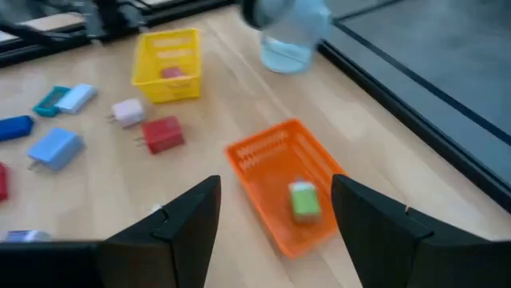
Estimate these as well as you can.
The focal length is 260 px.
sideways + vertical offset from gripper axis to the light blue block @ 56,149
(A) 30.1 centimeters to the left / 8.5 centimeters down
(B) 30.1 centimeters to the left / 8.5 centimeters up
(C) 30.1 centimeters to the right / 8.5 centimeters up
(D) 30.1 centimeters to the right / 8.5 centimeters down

(A) 30.1 centimeters to the left / 8.5 centimeters down

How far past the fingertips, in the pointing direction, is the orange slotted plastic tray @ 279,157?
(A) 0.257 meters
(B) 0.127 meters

(A) 0.257 meters

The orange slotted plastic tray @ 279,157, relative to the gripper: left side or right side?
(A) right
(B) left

(A) right

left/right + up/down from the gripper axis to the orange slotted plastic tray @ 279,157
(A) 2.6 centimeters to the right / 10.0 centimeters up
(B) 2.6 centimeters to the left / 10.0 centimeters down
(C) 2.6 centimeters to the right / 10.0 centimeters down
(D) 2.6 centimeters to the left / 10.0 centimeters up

(C) 2.6 centimeters to the right / 10.0 centimeters down

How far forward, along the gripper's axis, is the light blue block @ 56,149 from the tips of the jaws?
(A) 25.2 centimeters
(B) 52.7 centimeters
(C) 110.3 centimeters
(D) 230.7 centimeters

(A) 25.2 centimeters

